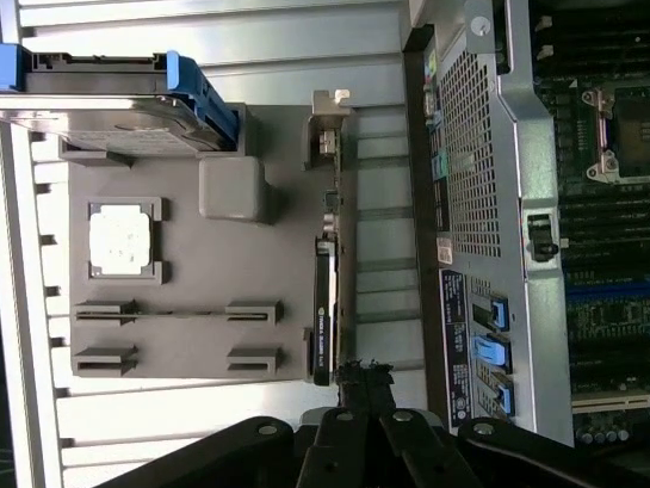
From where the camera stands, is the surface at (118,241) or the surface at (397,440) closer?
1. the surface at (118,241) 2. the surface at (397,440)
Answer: 2
